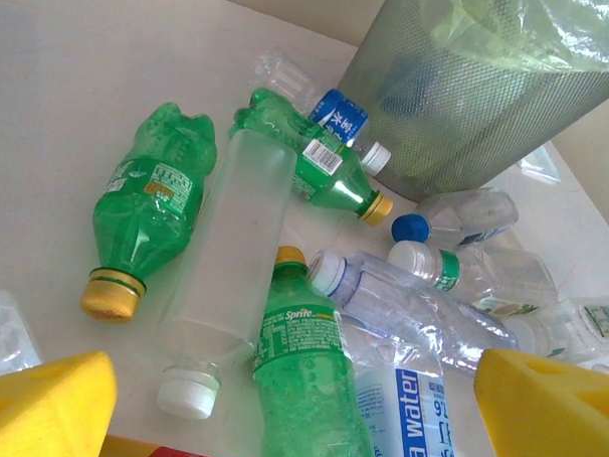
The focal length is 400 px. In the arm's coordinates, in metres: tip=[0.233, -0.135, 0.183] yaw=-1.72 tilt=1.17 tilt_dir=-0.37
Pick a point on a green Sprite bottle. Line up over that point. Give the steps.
Green Sprite bottle: pixel (303, 375)
Where the gripper would land: (175, 449)
Offset right in the image ≈ 0.063 m
Offset up in the image ≈ 0.040 m
Image right, in the arm's axes = (cos(yaw), sin(yaw)) = (cos(-1.72), sin(-1.72)) = (-0.149, -0.989)
Image up, in the arm's axes = (-sin(yaw), cos(yaw)) = (0.989, -0.149)
Move = offset right × image right + offset up × image up = 0.063 × (-0.149, -0.989) + 0.040 × (0.989, -0.149) = (0.030, -0.068) m
Target = tip + move = (0.233, -0.135) + (0.030, -0.068) = (0.263, -0.203) m
Distance to move = √(0.030² + (-0.068)²) = 0.074 m
Lined up before moving (within 0.02 m)? 0.074 ≥ 0.02, so no
